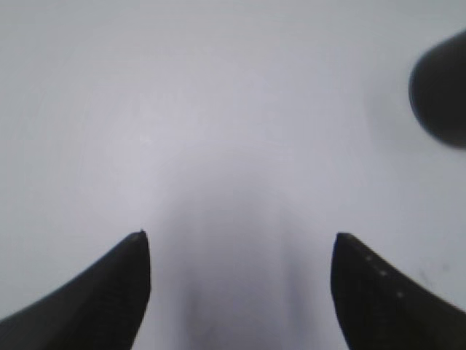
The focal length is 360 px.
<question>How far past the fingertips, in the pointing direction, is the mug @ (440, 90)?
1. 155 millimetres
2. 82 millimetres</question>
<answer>1</answer>
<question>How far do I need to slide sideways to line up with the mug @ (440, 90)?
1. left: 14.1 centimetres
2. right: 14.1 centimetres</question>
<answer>2</answer>
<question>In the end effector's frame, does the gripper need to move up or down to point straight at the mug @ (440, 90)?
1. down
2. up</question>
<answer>2</answer>
